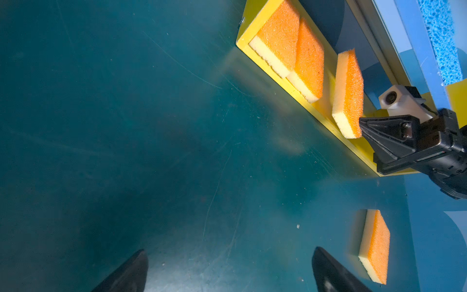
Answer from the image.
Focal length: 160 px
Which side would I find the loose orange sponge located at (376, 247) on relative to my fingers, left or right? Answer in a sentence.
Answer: To line up with the loose orange sponge located at (376, 247), the gripper must shift right.
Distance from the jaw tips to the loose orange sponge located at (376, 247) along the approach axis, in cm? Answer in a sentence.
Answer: For the fingertips to be even with the loose orange sponge located at (376, 247), the arm must advance 14.2 centimetres.
